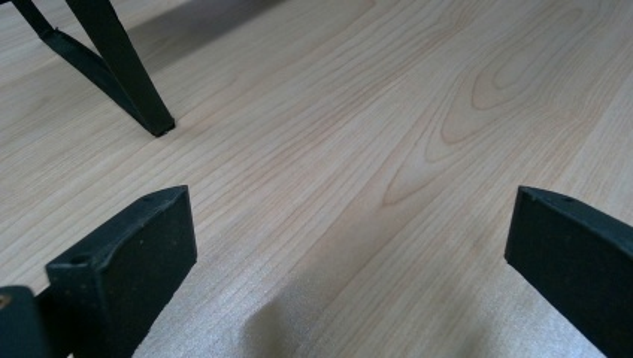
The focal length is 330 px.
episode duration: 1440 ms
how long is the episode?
1440 ms
Which is farther out, the wooden table @ (359, 149) or pixel (508, 339)? Reply in plain English.
In terms of distance to the camera, between the wooden table @ (359, 149) and pixel (508, 339) the larger belongs to the wooden table @ (359, 149).
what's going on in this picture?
a close-up view of a light wood-grain surface, with two dark gripper fingers at the sides and a dark, angled leg or stand at the top left.
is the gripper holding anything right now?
no, nothing between the fingers
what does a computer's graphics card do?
it renders the images and video shown on the screen.
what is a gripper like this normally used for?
it's used for grabbing and moving objects.
